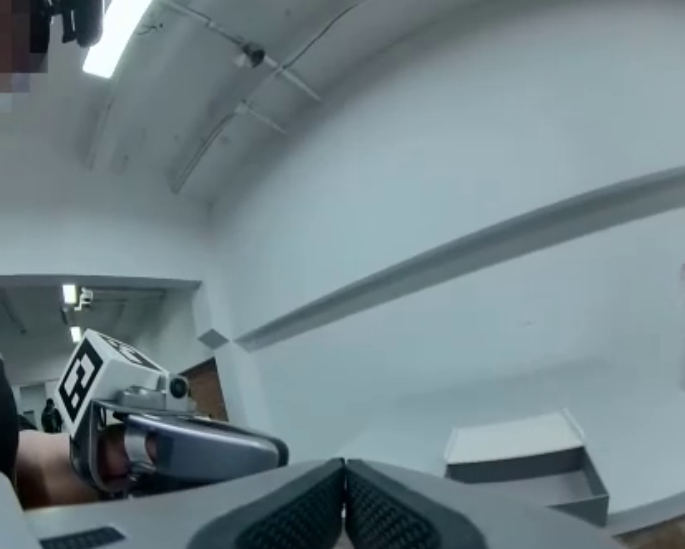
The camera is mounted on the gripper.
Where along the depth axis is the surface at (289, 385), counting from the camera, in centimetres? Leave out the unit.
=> 179.9
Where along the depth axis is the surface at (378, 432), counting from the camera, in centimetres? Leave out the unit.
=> 77.4
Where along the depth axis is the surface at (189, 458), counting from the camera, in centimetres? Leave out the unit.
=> 11.0
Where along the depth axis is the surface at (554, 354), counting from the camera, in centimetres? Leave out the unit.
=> 96.6
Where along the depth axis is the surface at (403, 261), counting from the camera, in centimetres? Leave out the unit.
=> 133.4
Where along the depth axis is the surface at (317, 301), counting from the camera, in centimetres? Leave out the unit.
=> 161.4
